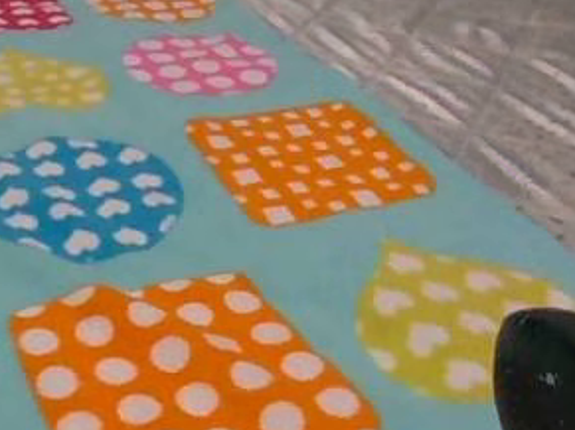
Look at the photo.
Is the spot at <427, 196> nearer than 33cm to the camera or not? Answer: No.
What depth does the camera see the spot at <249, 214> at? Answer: 49.1cm from the camera.
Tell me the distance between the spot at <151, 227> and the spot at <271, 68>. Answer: Approximately 26.5cm.
